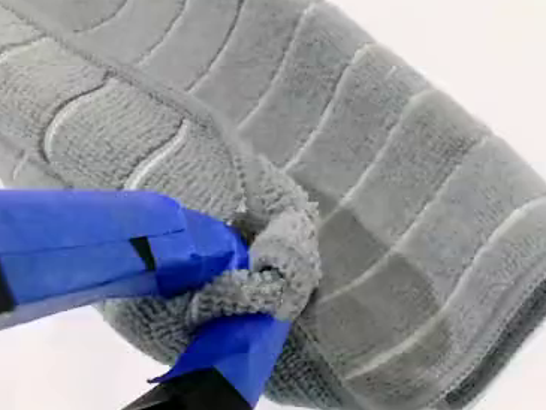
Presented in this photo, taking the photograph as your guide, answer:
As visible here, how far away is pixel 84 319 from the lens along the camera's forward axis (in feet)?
0.895

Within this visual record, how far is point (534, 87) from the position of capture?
0.189m

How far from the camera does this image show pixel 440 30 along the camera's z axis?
0.669 ft

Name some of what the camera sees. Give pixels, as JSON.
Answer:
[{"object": "towel", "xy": [361, 105]}]

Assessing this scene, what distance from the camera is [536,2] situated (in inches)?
7.43

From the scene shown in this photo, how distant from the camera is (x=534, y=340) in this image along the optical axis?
191 millimetres

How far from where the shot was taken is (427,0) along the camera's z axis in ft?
0.675

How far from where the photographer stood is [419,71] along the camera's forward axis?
0.208m

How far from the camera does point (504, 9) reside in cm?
19.4
